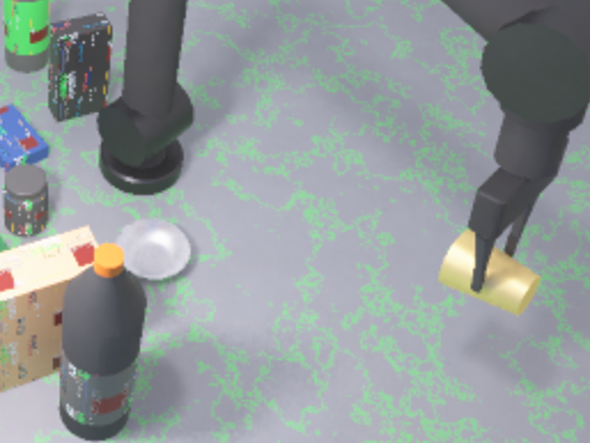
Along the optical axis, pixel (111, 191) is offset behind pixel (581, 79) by 0.50m.
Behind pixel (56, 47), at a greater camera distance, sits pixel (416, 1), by 0.52m.
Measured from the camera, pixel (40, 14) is 1.35m away.
